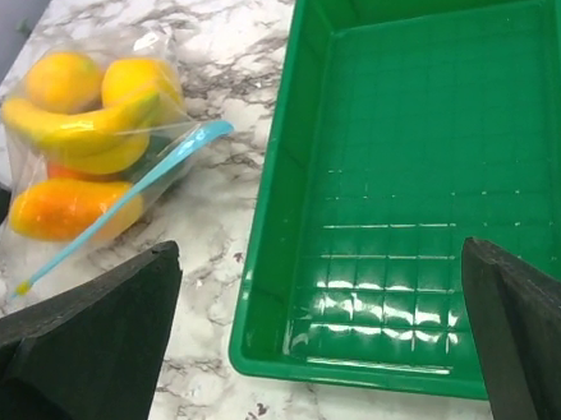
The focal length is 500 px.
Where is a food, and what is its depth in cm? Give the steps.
Pixel: (61, 83)
Endpoints: (24, 82), (101, 82)
Apparent span = 101 - 24 = 77 px
True span: about 6.8 cm
Depth = focal length * true span / apparent span = 500 * 6.8 / 77 = 44.2 cm
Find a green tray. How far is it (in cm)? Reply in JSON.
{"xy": [428, 132], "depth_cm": 45.1}
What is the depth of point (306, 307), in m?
0.421
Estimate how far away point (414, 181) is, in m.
0.434
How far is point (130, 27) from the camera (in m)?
0.682
